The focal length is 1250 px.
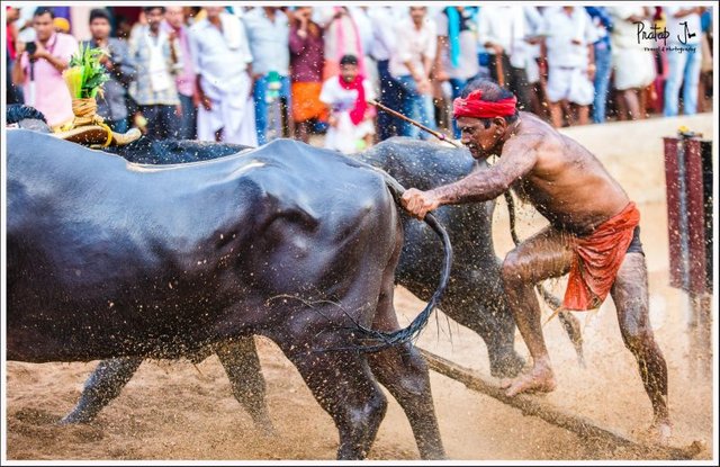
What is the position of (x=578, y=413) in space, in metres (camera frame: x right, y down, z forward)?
(1.35, 1.11, 7.68)

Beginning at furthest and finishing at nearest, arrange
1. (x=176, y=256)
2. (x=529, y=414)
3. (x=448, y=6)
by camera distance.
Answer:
(x=448, y=6), (x=529, y=414), (x=176, y=256)

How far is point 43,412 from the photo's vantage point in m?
7.35

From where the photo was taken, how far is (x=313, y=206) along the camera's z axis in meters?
5.80

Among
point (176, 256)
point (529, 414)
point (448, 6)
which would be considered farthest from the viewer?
point (448, 6)

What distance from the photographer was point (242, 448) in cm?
690

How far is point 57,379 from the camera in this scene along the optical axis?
7.92 metres

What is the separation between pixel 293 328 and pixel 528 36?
7269 millimetres

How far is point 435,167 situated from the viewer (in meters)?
7.65

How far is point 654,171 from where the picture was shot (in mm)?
13414

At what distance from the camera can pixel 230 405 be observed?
7.74 m

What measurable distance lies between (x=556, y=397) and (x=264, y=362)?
1.97m

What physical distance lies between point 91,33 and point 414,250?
15.5ft

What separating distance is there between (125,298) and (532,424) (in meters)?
2.86

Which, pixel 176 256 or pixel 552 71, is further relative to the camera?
pixel 552 71

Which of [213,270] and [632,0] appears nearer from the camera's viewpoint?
[213,270]

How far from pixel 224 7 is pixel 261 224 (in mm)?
5768

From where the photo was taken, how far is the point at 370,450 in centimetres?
652

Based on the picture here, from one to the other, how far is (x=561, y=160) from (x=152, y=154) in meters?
2.29

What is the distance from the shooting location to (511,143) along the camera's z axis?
6.46m

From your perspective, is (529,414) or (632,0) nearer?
(529,414)

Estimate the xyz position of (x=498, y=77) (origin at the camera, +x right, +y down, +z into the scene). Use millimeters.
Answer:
(1372, -1544, 12320)

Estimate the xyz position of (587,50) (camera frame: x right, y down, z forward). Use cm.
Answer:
(232, -187, 1272)
